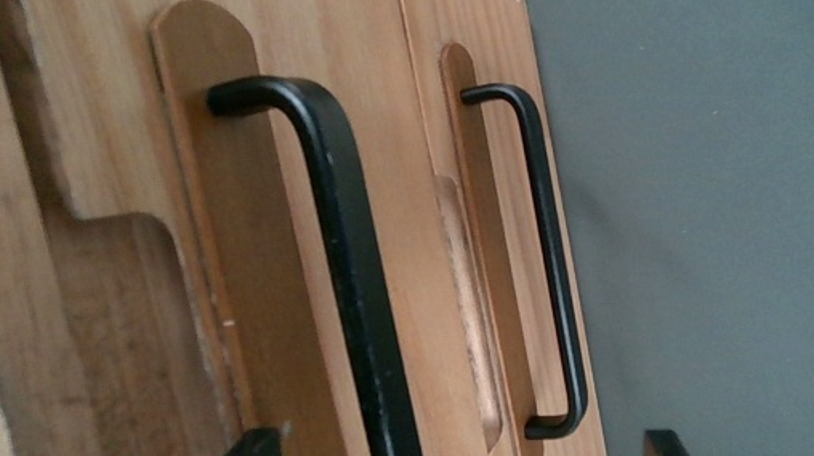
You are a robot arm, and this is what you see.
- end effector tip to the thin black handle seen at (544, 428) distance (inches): 6
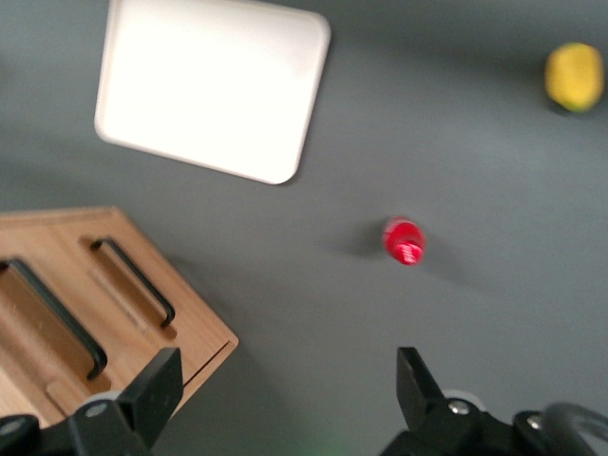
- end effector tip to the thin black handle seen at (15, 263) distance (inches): 17
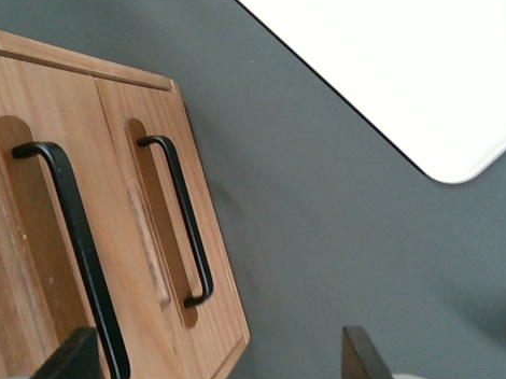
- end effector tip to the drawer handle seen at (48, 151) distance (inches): 6
